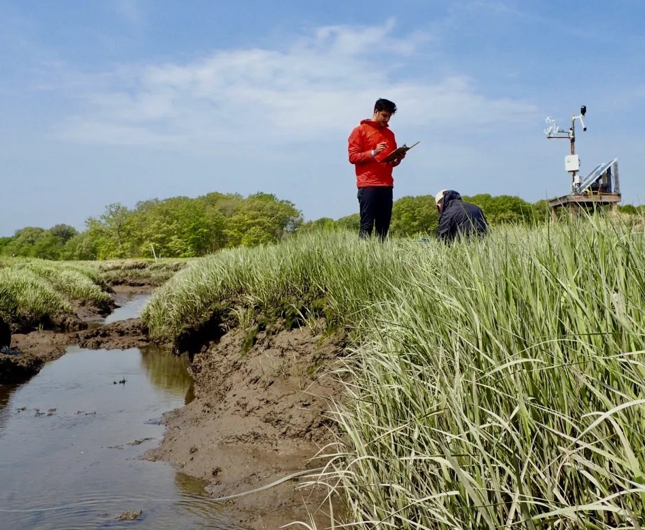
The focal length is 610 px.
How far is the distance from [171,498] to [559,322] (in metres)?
2.93

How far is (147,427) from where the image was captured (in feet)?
19.6

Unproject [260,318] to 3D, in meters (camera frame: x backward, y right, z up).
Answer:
(-6.42, -0.65, -0.56)

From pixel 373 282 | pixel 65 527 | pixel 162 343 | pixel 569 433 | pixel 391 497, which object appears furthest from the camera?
pixel 162 343

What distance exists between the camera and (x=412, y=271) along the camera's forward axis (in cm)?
490

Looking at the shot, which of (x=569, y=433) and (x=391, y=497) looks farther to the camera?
(x=391, y=497)

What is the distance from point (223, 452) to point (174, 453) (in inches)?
19.1

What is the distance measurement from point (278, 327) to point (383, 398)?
301cm

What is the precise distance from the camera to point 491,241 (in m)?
3.99

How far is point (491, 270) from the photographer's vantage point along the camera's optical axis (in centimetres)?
335

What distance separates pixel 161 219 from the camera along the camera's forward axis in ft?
211

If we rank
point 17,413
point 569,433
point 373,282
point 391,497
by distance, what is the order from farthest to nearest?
point 17,413 → point 373,282 → point 391,497 → point 569,433

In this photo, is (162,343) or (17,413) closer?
(17,413)

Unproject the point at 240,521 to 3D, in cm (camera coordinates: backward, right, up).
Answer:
(-374, -50, -157)

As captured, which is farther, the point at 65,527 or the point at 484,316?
the point at 65,527

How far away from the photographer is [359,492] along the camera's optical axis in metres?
2.80

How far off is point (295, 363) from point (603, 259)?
10.3 ft

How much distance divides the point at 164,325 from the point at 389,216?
173 inches

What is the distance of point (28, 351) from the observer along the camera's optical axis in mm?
9998

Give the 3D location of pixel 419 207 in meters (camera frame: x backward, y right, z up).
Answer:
(-63.74, 10.05, 5.94)

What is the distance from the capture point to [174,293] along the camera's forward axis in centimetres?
943

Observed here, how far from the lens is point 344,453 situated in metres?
2.96

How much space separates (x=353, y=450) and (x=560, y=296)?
4.49 ft
